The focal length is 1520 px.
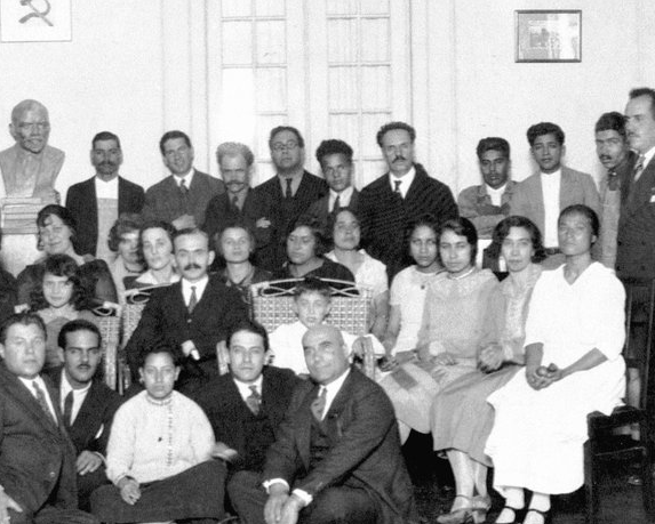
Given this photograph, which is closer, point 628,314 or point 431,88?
point 628,314

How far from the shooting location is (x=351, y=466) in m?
5.05

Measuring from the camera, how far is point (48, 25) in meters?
7.72

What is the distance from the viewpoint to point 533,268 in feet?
19.6

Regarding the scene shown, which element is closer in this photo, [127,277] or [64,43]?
[127,277]

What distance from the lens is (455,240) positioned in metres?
5.96

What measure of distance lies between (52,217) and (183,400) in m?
1.31

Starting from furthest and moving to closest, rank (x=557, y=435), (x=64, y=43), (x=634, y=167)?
(x=64, y=43)
(x=634, y=167)
(x=557, y=435)

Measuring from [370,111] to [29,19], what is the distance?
1.83 meters

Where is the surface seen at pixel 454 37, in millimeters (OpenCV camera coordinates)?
(645, -1152, 7869)

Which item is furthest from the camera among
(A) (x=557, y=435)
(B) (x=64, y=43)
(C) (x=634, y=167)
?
(B) (x=64, y=43)

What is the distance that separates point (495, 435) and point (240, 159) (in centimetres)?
224

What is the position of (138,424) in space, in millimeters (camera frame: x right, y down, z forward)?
(-666, 575, 5357)

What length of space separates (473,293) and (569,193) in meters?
1.31

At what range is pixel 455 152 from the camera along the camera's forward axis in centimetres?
787

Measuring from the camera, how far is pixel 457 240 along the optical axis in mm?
5956

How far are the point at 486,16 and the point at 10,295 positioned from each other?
3.04 m

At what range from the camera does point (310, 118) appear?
7940 millimetres

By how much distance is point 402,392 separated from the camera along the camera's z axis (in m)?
5.83

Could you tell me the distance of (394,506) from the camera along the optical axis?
16.7 feet

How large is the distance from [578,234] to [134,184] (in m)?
2.51

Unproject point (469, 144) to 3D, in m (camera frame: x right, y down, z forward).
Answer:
(0.72, -0.60, 7.88)

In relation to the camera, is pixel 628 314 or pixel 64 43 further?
pixel 64 43
